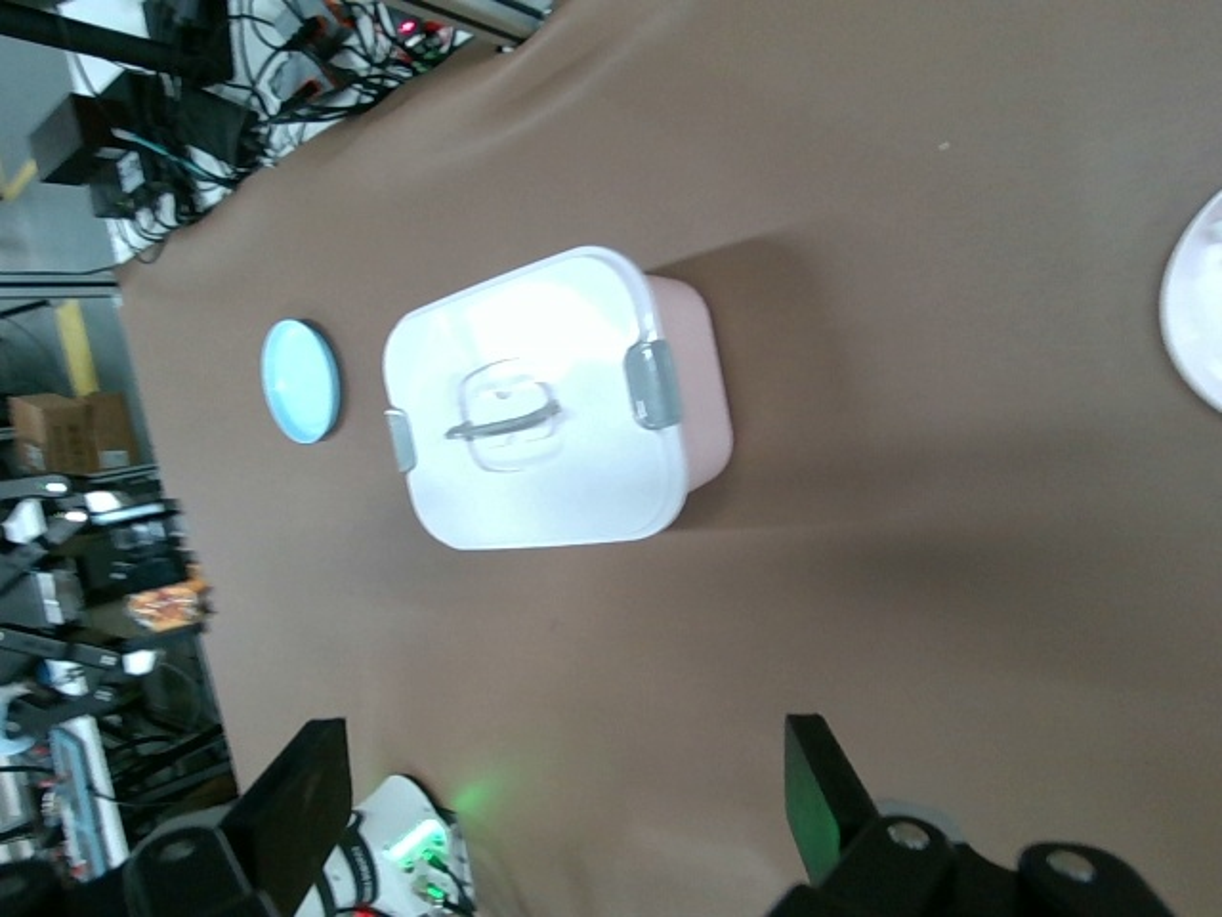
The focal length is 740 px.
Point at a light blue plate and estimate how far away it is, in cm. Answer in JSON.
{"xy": [302, 396], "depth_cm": 112.0}
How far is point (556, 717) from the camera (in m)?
0.925
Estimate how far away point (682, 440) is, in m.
0.570
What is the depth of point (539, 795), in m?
0.975
